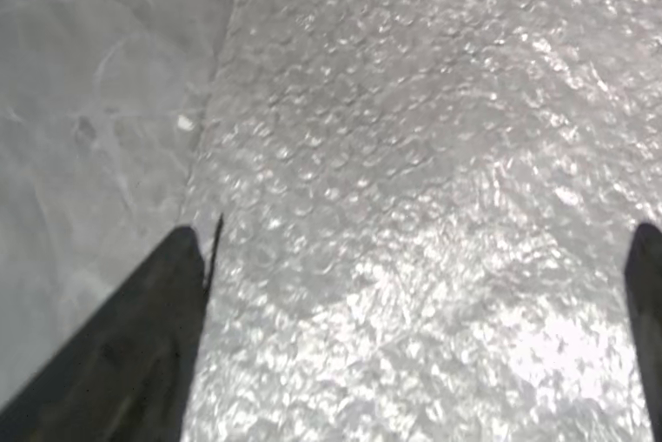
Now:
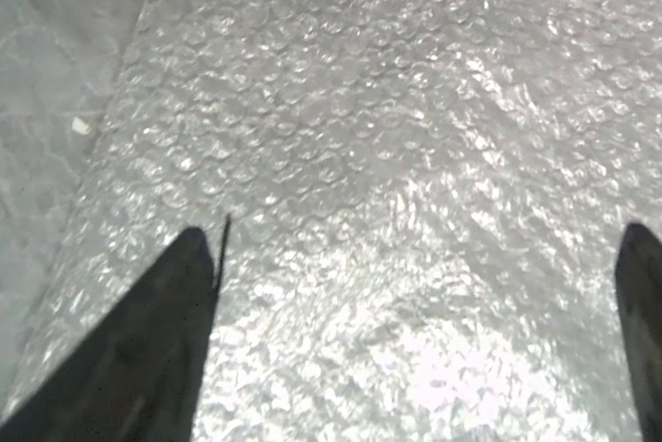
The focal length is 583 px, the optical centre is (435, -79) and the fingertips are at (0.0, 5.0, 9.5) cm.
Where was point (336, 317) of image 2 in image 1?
[434, 293]
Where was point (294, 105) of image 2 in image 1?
[376, 94]
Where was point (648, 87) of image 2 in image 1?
out of view
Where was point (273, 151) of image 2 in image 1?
[360, 137]
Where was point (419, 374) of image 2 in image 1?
[519, 349]
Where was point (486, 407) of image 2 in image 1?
[588, 381]
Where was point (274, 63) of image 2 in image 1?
[354, 55]
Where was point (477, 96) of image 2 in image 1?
[546, 76]
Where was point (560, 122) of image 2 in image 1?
[629, 97]
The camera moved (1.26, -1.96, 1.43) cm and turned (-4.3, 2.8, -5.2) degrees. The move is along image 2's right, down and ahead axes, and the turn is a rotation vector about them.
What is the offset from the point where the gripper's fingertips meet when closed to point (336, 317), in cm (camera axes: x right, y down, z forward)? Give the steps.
Same point in image 1: (434, 293)
Lens distortion: small
With the camera's turn undone = (434, 293) rotated by (4.3, -2.8, 5.2) degrees = (376, 232)
Disparity in y = 232 - 317 = -85 px
Pixels from centre = 232 - (-79) = 311 px
Depth = (focal length * move down - pixels from centre * move ahead) / disparity = (583 * (-1.96) - 311 * 1.43) / (-85) = (-1142.68 - 444.73) / (-85) = -1587.41 / (-85) = 18.7 cm
Right of the camera ≈ -3.1 cm
Down from the camera ≈ 11.9 cm
Offset = (right, down, depth) - fingertips = (-3.1, 11.9, 18.7) - (0.0, 5.0, 9.5) = (-3.1, 6.9, 9.2) cm
Between the fingers? no
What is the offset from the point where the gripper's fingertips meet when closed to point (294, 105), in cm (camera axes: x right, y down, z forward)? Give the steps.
Same point in image 1: (376, 94)
Lens distortion: small
With the camera's turn undone = (376, 94) rotated by (4.3, -2.8, 5.2) degrees = (335, 41)
Disparity in y = 41 - 105 = -64 px
Pixels from centre = 41 - (-79) = 120 px
Depth = (focal length * move down - pixels from centre * move ahead) / disparity = (583 * (-1.96) - 120 * 1.43) / (-64) = (-1142.68 - 171.6) / (-64) = -1314.28 / (-64) = 20.5 cm
Right of the camera ≈ -4.9 cm
Down from the camera ≈ 6.0 cm
Offset = (right, down, depth) - fingertips = (-4.9, 6.0, 20.5) - (0.0, 5.0, 9.5) = (-4.9, 1.0, 11.0) cm
Between the fingers? no
